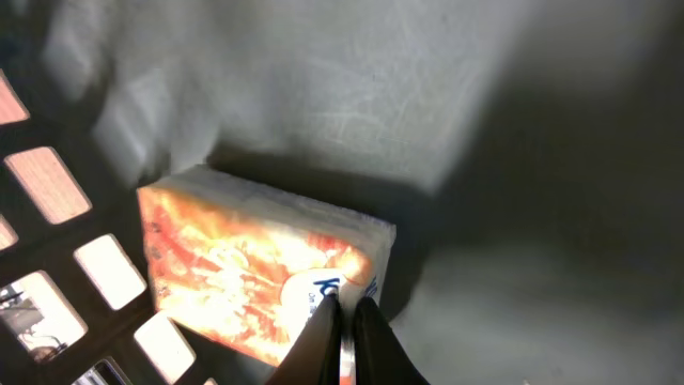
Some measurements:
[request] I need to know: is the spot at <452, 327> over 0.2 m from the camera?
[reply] No.
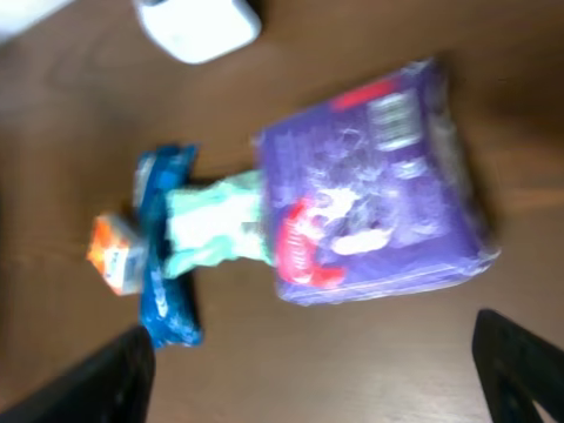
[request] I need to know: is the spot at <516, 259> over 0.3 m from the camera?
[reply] No.
